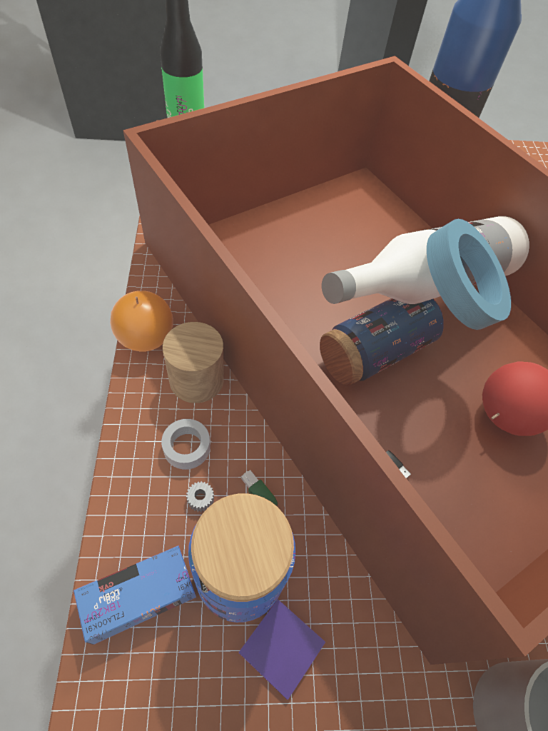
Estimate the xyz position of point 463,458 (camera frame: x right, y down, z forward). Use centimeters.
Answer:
(21.1, 10.4, 55.3)

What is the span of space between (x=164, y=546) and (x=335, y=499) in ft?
0.563

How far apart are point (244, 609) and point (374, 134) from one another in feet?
2.291

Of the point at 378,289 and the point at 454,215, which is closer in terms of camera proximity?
the point at 378,289

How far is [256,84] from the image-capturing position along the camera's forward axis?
207.4 centimetres

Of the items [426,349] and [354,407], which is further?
[426,349]

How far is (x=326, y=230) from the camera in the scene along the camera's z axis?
735mm

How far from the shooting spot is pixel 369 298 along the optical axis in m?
0.669

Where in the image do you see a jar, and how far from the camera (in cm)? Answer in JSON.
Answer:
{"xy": [241, 556], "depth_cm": 36.2}

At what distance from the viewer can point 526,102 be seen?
215.8 cm

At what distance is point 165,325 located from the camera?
56.8 cm

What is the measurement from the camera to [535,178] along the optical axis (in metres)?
0.581

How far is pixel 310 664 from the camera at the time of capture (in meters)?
0.433

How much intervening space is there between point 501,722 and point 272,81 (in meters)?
2.264

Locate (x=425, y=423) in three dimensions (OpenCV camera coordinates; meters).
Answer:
(0.175, 0.067, 0.573)

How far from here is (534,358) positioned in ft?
2.088

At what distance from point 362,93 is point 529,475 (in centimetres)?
54.6

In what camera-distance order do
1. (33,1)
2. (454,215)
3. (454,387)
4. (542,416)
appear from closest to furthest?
(542,416), (454,387), (454,215), (33,1)
